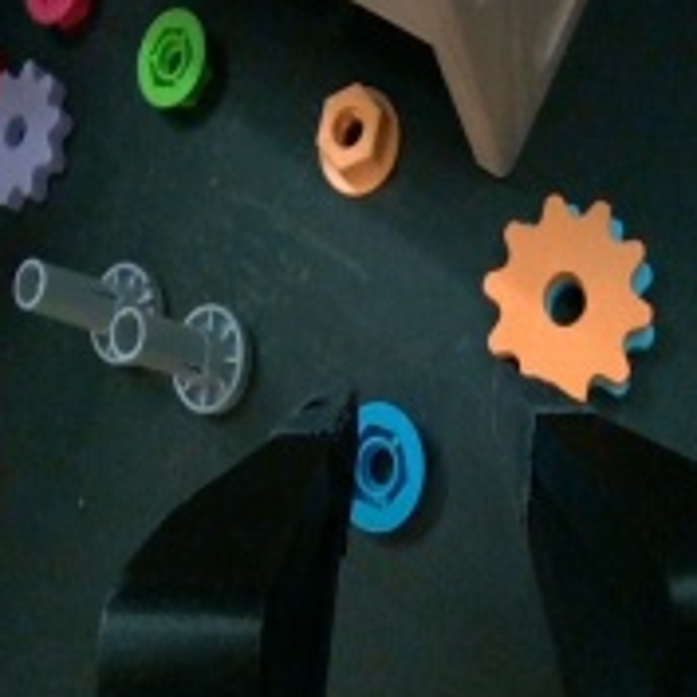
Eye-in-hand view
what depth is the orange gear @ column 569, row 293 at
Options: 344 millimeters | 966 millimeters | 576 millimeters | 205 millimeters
205 millimeters
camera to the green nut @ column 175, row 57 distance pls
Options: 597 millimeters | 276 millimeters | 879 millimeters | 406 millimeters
276 millimeters
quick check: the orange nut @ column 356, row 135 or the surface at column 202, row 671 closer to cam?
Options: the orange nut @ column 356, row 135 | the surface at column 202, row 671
the surface at column 202, row 671
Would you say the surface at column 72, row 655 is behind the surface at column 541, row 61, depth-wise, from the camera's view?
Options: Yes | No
Yes
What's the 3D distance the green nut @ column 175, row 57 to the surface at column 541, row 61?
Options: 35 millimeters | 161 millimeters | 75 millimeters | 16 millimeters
161 millimeters
